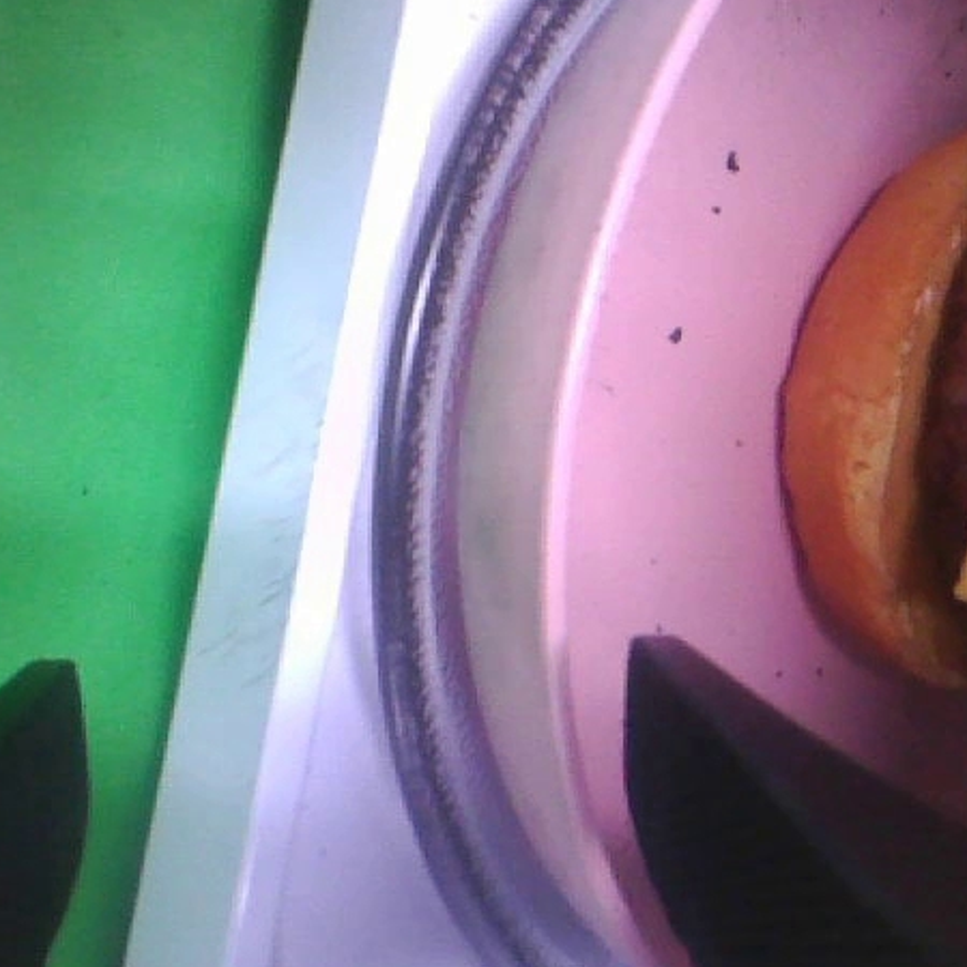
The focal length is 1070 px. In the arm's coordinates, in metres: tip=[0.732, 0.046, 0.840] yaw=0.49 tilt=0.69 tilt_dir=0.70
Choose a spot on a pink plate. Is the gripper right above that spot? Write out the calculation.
Pink plate: at (667, 396)
Where the gripper would land: (57, 552)
Gap right in the image ≈ 0.087 m
Gap up in the image ≈ 0.024 m
Image right, in the arm's axes = (cos(yaw), sin(yaw)) = (cos(0.49), sin(0.49)) = (0.882, 0.471)
Image up, in the arm's axes = (-sin(yaw), cos(yaw)) = (-0.471, 0.882)
Move = gap right × image right + gap up × image up = 0.087 × (0.882, 0.471) + 0.024 × (-0.471, 0.882) = (0.065, 0.062) m
Goal = tip + move = (0.732, 0.046) + (0.065, 0.062) = (0.797, 0.108) m
Distance to move = √(0.065² + 0.062²) = 0.090 m
Lined up (within 0.02 m)? 0.090 ≥ 0.02, so no
